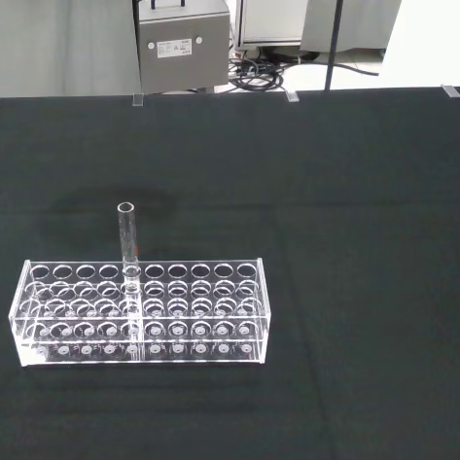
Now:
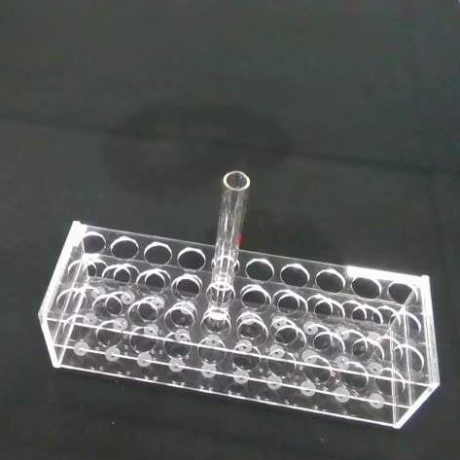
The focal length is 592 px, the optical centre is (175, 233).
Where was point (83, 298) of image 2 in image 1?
[38, 308]
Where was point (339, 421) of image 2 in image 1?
[224, 365]
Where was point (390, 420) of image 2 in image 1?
[256, 357]
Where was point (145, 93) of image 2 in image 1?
[67, 183]
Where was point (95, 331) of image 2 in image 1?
[50, 330]
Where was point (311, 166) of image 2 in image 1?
[192, 214]
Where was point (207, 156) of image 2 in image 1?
[117, 217]
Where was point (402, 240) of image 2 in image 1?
[257, 251]
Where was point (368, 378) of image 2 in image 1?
[234, 327]
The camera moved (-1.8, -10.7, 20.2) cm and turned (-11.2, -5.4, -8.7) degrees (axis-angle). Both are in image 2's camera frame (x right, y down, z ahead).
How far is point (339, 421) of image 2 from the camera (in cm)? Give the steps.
Match in image 1: (224, 365)
Lens distortion: small
With the camera's turn undone = (224, 365) rotated by (11.2, 5.4, 8.7) degrees = (267, 258)
Shift in y = 258 - 421 = -163 px
Pixels from centre = 258 - 233 = 25 px
Depth = (focal length · move down - pixels from centre · move ahead) / shift = (592 · (-10.7) - 25 · 20.2) / (-163) = (-6334.4 - 505) / (-163) = -6839.4 / (-163) = 42.0 cm
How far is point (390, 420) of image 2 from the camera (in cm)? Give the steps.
Match in image 1: (256, 357)
Lens distortion: small
With the camera's turn undone = (256, 357) rotated by (11.2, 5.4, 8.7) degrees = (300, 256)
Shift in y = 256 - 420 = -164 px
Pixels from centre = 256 - 233 = 23 px
Depth = (focal length · move down - pixels from centre · move ahead) / shift = (592 · (-10.7) - 23 · 20.2) / (-164) = (-6334.4 - 464.6) / (-164) = -6799 / (-164) = 41.5 cm
